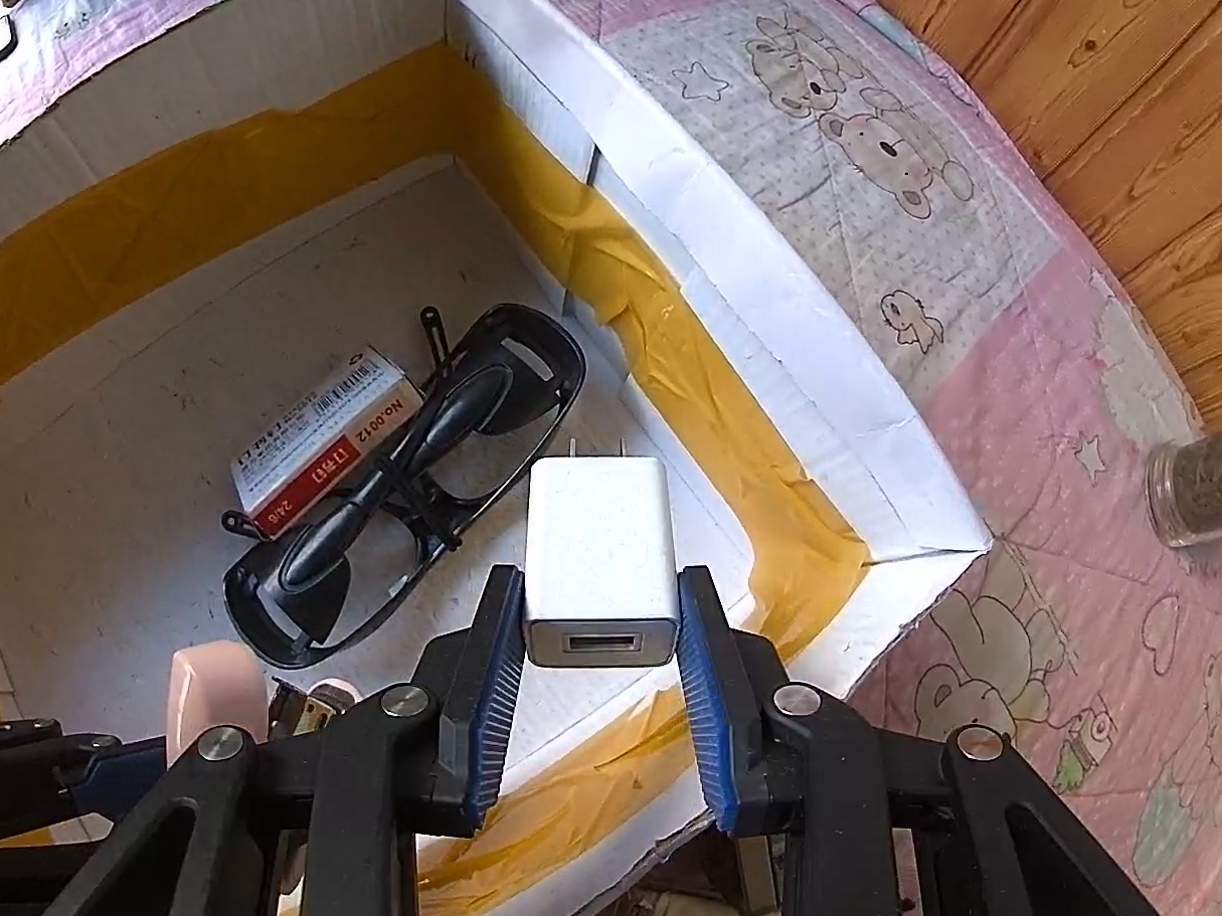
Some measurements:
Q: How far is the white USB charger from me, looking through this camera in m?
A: Approximately 0.120 metres.
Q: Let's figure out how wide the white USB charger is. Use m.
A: Best guess: 0.029 metres.
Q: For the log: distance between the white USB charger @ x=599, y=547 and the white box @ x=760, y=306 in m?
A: 0.060 metres
